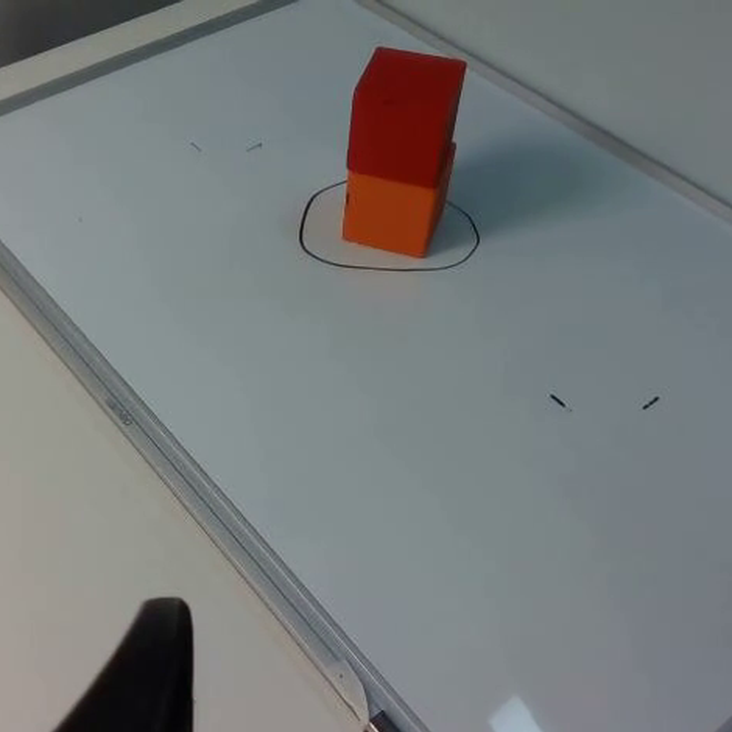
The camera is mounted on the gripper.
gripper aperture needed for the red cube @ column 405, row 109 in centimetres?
5.3 centimetres.
